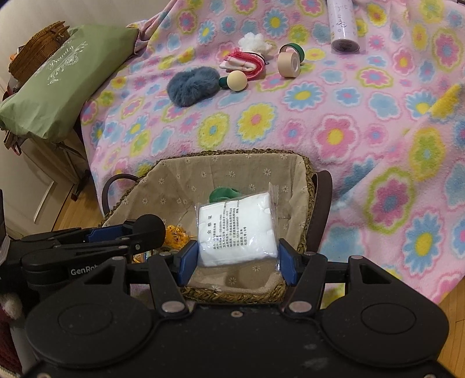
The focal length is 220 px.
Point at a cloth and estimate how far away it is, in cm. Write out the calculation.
Position in the image: (236, 231)
Edges: (198, 234), (274, 225)
Apparent size = √((274 − 198)² + (234 − 225)²) = 77 px
Real size ≈ 4.9 cm
Distance from the camera = focal length × real size / apparent size = 220 × 4.9 / 77 = 14.0 cm
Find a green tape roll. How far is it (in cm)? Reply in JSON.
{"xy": [299, 50], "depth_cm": 33.4}
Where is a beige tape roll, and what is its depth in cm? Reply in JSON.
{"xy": [288, 60], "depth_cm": 30.6}
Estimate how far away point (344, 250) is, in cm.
21.4
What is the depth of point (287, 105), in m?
0.283
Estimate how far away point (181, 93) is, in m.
0.362
